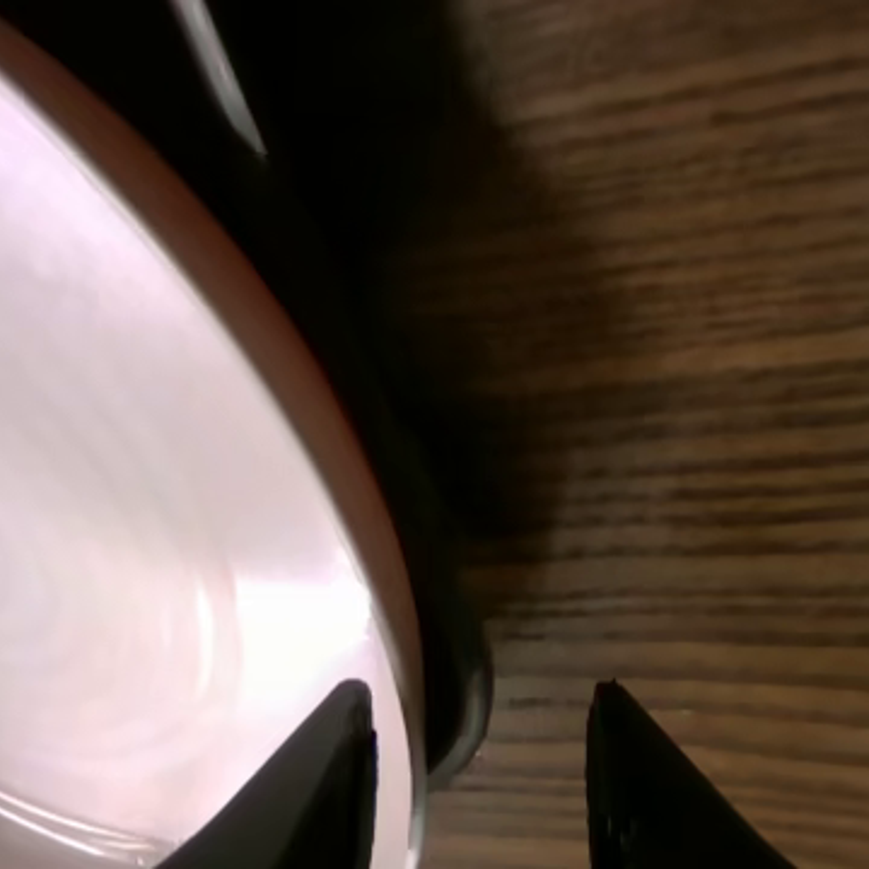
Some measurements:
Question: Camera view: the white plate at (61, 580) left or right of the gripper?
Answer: left

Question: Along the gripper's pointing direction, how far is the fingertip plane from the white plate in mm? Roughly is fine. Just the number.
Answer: 36

